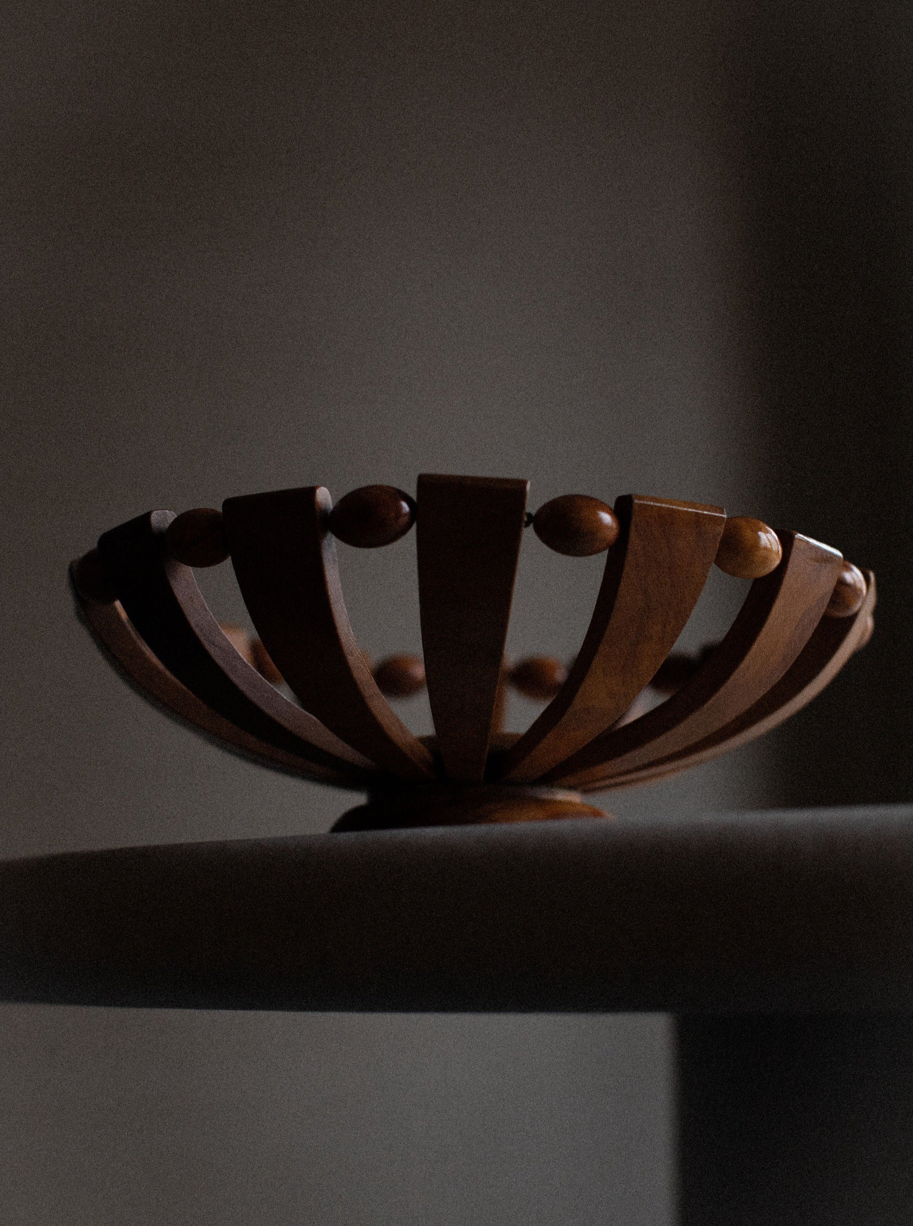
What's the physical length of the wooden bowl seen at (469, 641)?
27.1 centimetres
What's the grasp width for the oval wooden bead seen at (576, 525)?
2.8 centimetres
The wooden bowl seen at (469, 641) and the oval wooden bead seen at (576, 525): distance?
5.3 centimetres
